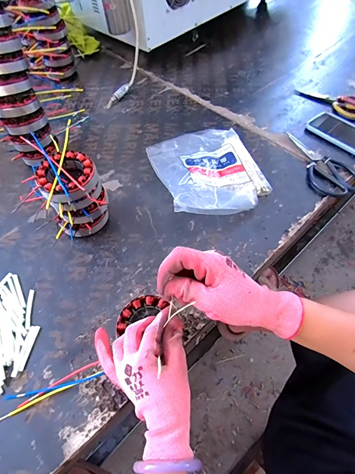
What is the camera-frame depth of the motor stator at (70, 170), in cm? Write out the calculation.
Opposite edges: (40, 190), (95, 165)
True size across the view ≈ 9.0 cm
Size in pixels = √((95 - 40)² + (190 - 165)²) = 60 px
Focal length ≈ 280 px
Distance = focal length × true size / size in pixels = 280 × 9.0 / 60 = 42.0 cm
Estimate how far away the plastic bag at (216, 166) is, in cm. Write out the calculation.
Opposite edges: (153, 171), (261, 171)
True size across the view ≈ 21.4 cm
Size in pixels = 261 - 153 = 108 px
Distance = focal length × true size / size in pixels = 280 × 21.4 / 108 = 55.5 cm
